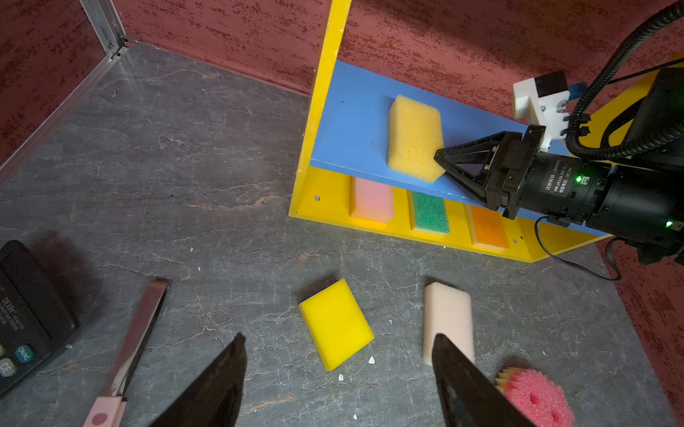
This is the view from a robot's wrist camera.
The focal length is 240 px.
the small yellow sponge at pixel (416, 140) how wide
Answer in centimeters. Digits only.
7.3
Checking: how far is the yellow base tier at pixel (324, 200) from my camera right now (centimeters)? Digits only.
41.8
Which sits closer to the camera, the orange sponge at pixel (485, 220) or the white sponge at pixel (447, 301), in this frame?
white sponge
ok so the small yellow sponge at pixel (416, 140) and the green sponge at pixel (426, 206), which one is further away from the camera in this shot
green sponge
